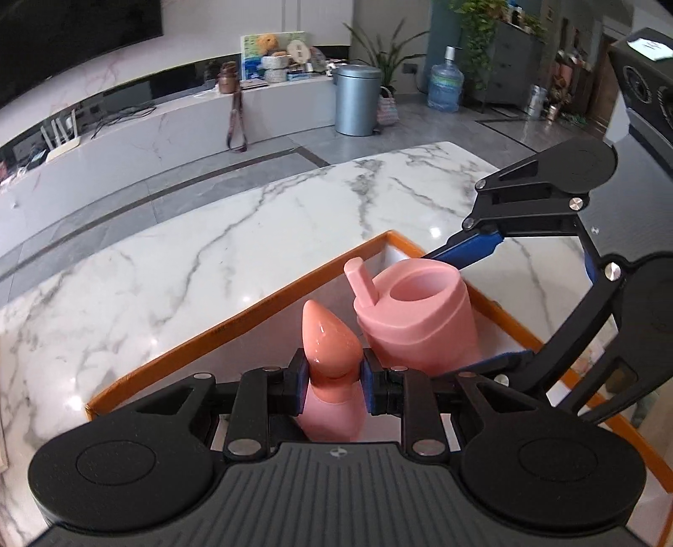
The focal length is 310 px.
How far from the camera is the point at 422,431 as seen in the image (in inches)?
2.60

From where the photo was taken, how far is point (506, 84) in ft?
7.500

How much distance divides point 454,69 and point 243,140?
1771 millimetres

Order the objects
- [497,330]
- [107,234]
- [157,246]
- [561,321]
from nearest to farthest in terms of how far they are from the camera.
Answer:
[497,330], [561,321], [157,246], [107,234]

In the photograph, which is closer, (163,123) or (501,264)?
(501,264)

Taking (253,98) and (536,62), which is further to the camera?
(536,62)

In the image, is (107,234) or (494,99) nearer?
(107,234)

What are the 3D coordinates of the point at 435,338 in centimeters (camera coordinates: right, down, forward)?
(4.3, 2.5, 13.0)

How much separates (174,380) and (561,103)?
5.236m

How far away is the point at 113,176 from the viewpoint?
1.145 metres

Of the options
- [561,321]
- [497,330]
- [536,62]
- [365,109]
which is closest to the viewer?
[497,330]

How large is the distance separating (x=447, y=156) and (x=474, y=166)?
6.0cm

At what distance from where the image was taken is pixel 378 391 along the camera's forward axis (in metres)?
0.101

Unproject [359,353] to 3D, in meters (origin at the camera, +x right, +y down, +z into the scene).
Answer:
(0.009, 0.030, 0.129)

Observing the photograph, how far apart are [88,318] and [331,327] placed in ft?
1.023

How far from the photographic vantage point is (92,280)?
31.0 cm

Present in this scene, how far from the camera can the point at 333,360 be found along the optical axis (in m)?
0.124

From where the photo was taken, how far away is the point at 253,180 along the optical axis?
1241mm

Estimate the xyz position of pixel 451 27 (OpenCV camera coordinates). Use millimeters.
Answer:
(935, -2083, 1821)

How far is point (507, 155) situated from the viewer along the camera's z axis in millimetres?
1657

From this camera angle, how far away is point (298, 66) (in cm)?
145.5

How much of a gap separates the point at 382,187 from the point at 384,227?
0.340ft

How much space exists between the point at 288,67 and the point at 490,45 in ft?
5.956
